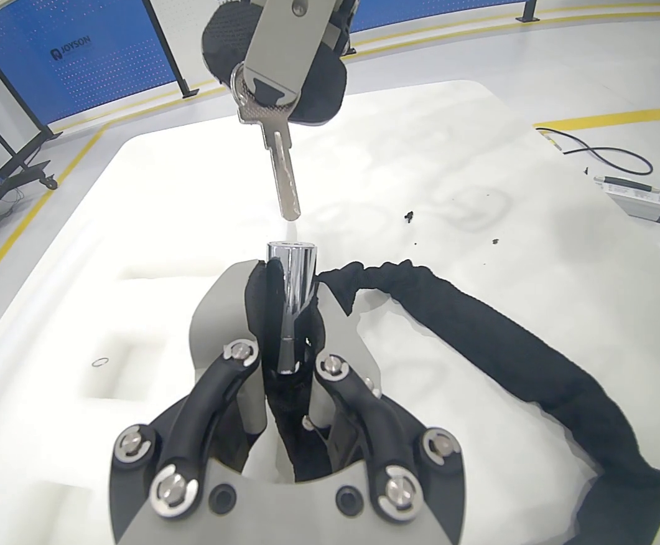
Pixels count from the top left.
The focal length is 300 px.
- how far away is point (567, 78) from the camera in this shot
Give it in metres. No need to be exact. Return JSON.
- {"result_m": 1.81}
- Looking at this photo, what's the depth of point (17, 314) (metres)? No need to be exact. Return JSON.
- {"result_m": 0.24}
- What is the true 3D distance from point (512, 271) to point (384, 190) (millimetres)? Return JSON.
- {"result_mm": 146}
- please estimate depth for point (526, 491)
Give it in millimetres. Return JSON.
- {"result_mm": 149}
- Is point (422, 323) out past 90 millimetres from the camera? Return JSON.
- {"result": true}
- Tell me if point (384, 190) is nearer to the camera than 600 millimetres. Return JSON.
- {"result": true}
